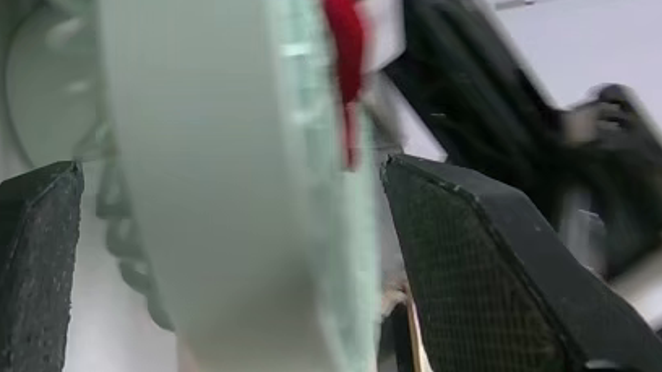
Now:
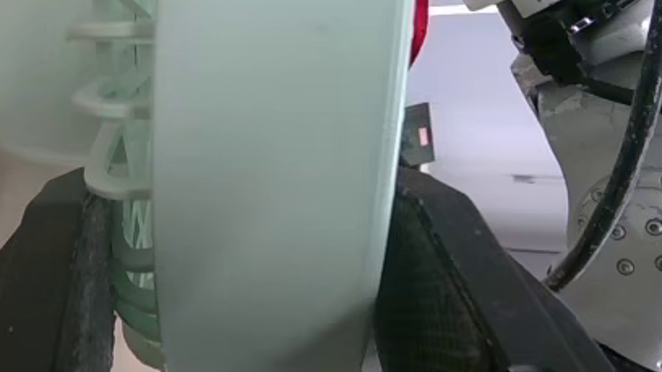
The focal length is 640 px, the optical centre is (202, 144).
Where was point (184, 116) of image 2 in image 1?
moved
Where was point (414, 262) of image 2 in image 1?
on the gripper
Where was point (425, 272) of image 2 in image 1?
on the gripper
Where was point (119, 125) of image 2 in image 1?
moved
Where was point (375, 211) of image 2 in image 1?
moved
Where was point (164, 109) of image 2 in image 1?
moved
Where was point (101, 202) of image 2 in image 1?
on the gripper
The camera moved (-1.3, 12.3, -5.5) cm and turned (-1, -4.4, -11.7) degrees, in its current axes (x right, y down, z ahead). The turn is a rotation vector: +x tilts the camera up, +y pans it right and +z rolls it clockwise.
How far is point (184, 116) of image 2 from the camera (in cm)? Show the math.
Match in image 1: it moved, so can't triangulate
Depth by eye: about 6.5 cm
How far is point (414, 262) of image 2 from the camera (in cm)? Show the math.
Match in image 1: it moves with the camera, so can't triangulate
Depth by eye: about 7.0 cm
